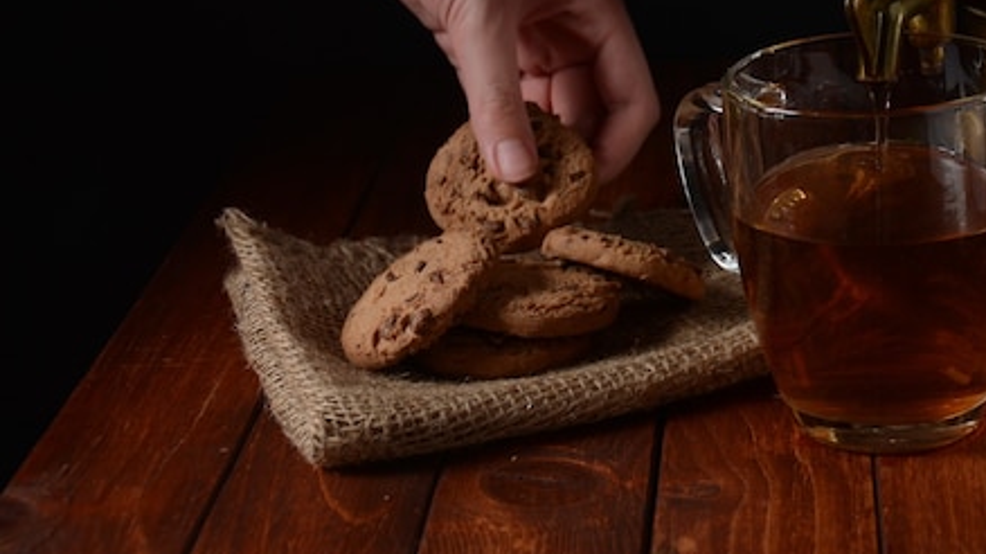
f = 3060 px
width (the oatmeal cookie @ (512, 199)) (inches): 2.2
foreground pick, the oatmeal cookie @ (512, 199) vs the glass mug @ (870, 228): glass mug
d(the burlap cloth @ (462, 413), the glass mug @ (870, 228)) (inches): 5.2
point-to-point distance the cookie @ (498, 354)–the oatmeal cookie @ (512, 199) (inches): 3.5
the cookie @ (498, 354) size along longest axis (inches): 2.1
